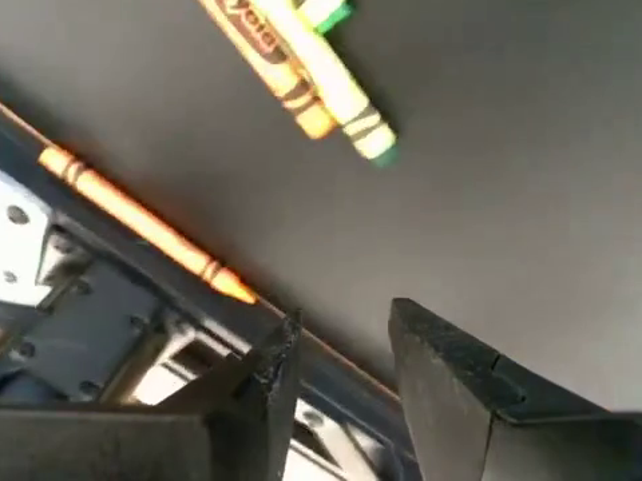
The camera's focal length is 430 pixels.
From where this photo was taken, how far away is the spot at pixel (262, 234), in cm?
15.1 cm

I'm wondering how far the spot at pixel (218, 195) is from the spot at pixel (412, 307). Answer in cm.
7.7 cm

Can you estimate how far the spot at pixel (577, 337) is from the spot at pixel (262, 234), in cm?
10.7 cm

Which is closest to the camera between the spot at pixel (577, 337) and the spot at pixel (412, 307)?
the spot at pixel (412, 307)

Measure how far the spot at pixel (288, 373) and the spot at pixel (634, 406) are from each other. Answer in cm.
14.0 cm

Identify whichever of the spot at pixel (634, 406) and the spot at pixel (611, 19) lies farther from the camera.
the spot at pixel (634, 406)

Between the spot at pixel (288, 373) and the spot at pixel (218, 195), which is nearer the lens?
the spot at pixel (288, 373)

